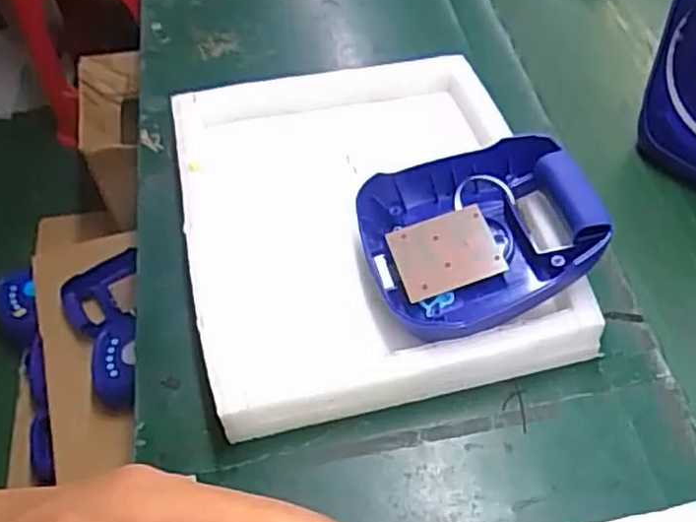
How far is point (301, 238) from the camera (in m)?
0.56
